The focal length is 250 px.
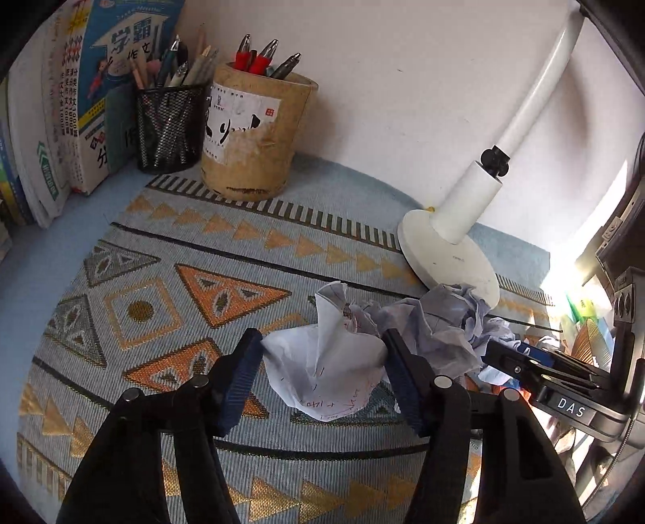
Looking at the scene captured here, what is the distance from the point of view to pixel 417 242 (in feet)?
0.80

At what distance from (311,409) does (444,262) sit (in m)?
0.21

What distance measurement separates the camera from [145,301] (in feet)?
0.43

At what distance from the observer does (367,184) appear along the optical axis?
301mm

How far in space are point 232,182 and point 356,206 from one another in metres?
0.14

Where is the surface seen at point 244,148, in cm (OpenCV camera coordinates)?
(-6.1, -9.9, 18.0)

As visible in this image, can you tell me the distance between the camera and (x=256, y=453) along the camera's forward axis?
0.10 m

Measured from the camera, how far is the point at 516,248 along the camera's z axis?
0.35 m

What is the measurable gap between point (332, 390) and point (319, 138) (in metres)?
0.27

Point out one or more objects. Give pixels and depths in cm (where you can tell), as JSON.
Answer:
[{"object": "white lamp", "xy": [448, 258], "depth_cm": 24.9}, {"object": "patterned mat", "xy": [161, 306], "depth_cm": 13.3}, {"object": "bamboo pen holder", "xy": [254, 133], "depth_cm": 17.1}, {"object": "black mesh pen cup", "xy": [169, 125]}, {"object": "white crumpled paper ball", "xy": [323, 363], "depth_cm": 8.9}]

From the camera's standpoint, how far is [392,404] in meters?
0.14

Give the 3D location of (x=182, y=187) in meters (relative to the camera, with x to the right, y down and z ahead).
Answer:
(-0.135, -0.080, 0.207)

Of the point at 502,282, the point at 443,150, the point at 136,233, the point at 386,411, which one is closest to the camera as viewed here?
the point at 386,411

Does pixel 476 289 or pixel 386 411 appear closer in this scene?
pixel 386 411

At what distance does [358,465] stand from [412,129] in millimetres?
330

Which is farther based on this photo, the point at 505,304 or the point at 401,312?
the point at 505,304

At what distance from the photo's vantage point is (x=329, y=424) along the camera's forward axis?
12.3 cm

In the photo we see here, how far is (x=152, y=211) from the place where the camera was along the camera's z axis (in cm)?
17.7
